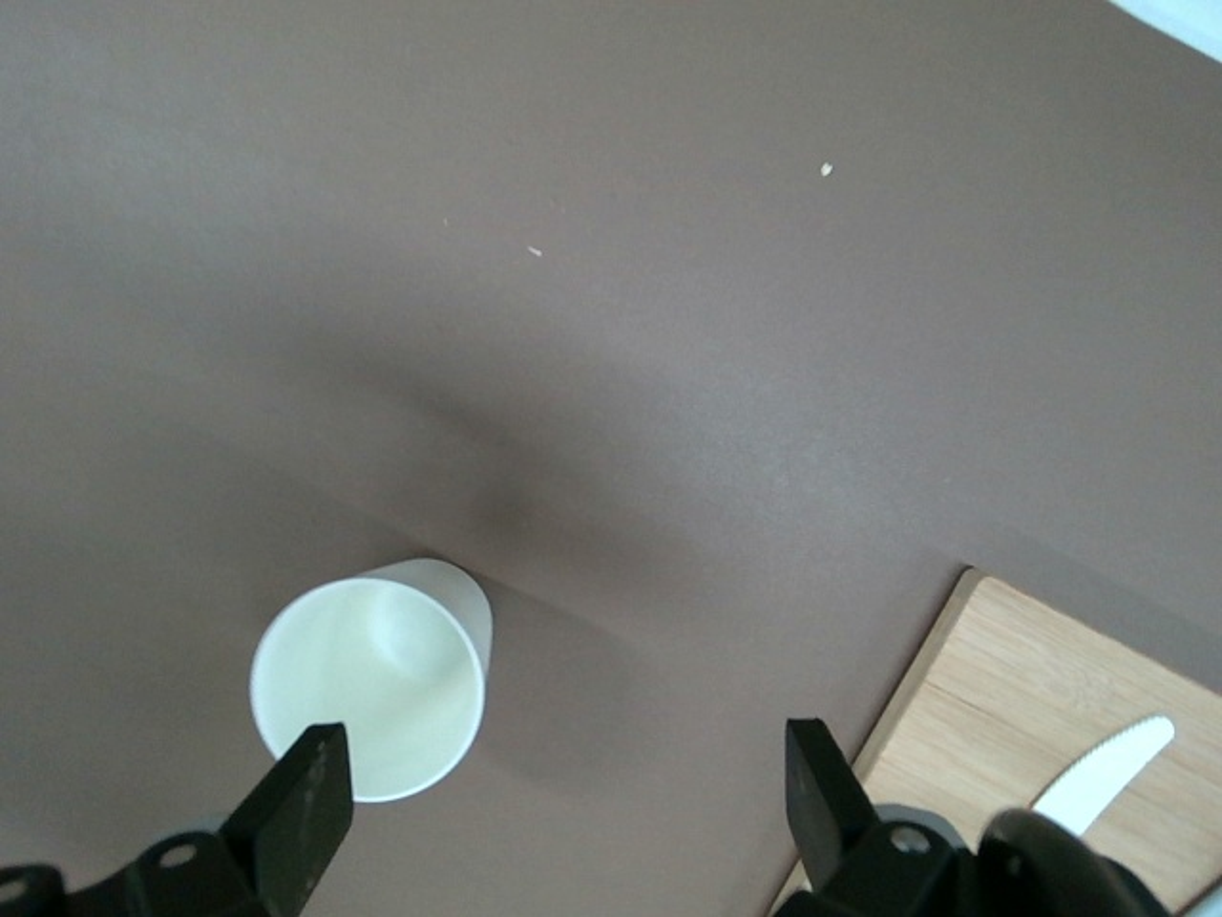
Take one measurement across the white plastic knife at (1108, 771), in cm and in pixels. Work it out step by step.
Actual size ≈ 2.3 cm
Edge pixels: (1087, 751), (1126, 788)
Apparent size = √((1126 - 1087)² + (788 - 751)²) = 54 px
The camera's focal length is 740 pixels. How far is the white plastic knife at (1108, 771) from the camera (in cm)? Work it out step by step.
Distance = focal length · actual size / apparent size = 740 · 2.3 / 54 = 31.5 cm
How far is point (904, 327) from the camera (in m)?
0.30
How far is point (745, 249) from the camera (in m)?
0.30
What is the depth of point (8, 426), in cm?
31.1
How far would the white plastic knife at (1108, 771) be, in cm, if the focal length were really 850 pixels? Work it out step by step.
Distance = focal length · actual size / apparent size = 850 · 2.3 / 54 = 36.2 cm
